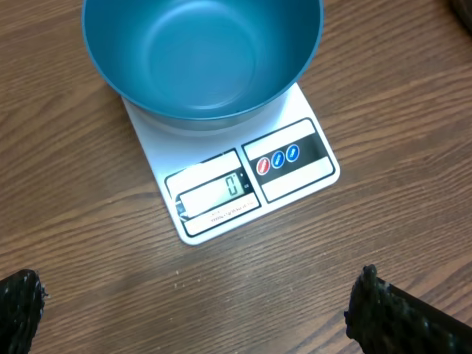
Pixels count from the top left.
Per the end effector's camera, does it need to go up or down to point at the blue bowl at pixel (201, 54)?
up
Before grasping the white scale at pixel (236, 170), should you move the gripper right? (Y/N)
Y
Tell me the distance from the camera to the white scale.
28.1 centimeters
